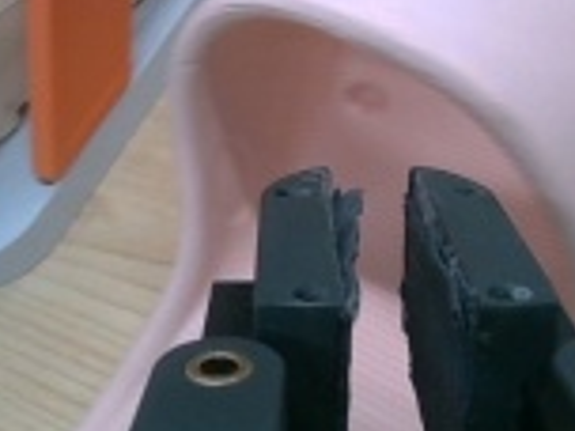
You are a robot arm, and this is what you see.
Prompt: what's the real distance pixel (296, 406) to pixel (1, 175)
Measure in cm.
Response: approx. 16.6 centimetres

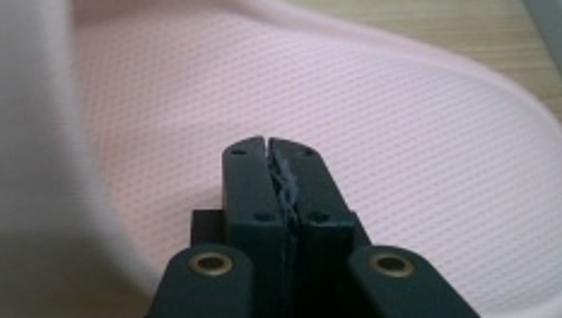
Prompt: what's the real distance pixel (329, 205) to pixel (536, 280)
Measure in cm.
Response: approx. 9.3 centimetres

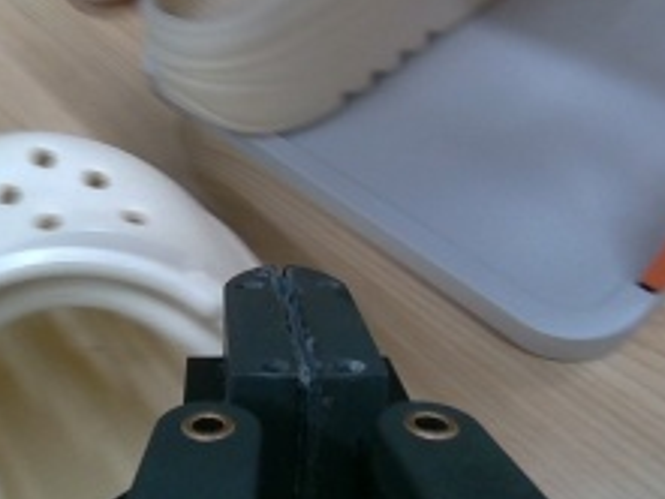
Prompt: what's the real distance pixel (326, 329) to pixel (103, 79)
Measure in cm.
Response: approx. 27.5 centimetres

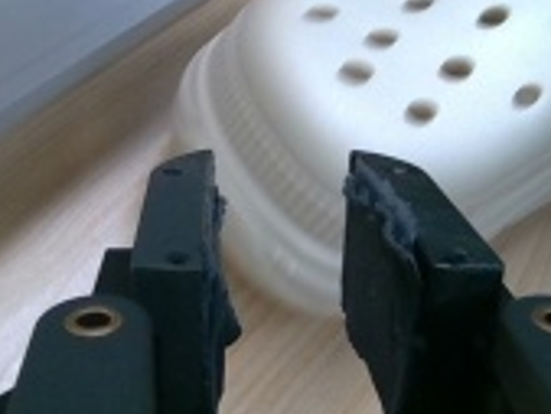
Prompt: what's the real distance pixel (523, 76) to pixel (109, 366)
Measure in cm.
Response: approx. 16.2 centimetres

